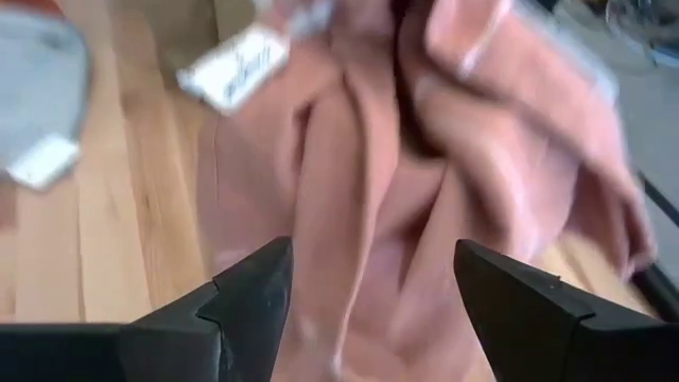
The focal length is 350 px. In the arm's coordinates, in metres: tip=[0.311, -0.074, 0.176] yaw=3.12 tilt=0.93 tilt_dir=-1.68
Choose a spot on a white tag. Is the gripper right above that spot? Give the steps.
White tag: at (36, 169)
Spot straight below the gripper: (328, 344)
Error right in the image ≈ -0.261 m
Error up in the image ≈ 0.131 m
Image right, in the arm's axes = (cos(yaw), sin(yaw)) = (cos(3.12), sin(3.12)) = (-1.000, 0.022)
Image up, in the arm's axes = (-sin(yaw), cos(yaw)) = (-0.022, -1.000)
Move = error right × image right + error up × image up = -0.261 × (-1.000, 0.022) + 0.131 × (-0.022, -1.000) = (0.258, -0.137) m
Goal = tip + move = (0.311, -0.074) + (0.258, -0.137) = (0.569, -0.211) m
Length of the move = √(0.258² + (-0.137)²) = 0.292 m
Lined up (within 0.02 m)? 0.292 ≥ 0.02, so no
